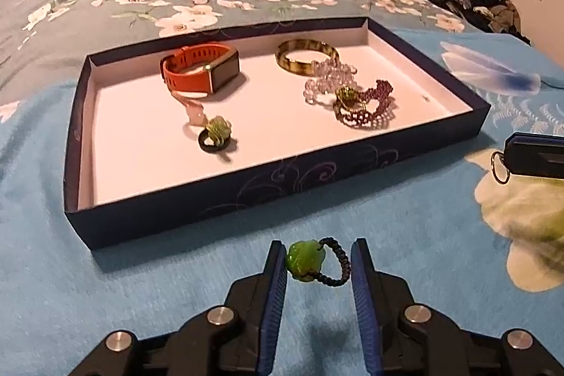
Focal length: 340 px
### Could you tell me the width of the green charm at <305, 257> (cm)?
Roughly 1.3 cm.

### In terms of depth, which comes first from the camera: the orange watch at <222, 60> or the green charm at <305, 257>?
The nearer one is the green charm.

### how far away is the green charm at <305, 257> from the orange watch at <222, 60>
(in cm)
Estimated: 19.4 cm.

